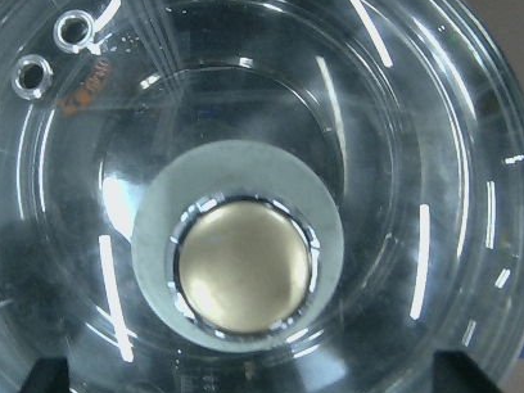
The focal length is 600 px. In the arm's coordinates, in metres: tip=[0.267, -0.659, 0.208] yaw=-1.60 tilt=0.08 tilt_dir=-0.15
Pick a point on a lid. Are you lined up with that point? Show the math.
Lid: pixel (227, 171)
Spot straight below the gripper: (243, 348)
Offset right in the image ~ -0.003 m
Offset up in the image ~ 0.051 m
Image right, in the arm's axes = (cos(yaw), sin(yaw)) = (cos(-1.60), sin(-1.60)) = (-0.029, -1.000)
Image up, in the arm's axes = (-sin(yaw), cos(yaw)) = (1.000, -0.029)
Move = offset right * image right + offset up * image up = -0.003 * (-0.029, -1.000) + 0.051 * (1.000, -0.029) = (0.051, 0.002) m
Target = tip + move = (0.267, -0.659) + (0.051, 0.002) = (0.318, -0.657) m
Distance to move = sqrt(0.051**2 + 0.002**2) = 0.051 m
Lined up (within 0.02 m)? 0.051 >= 0.02, so no
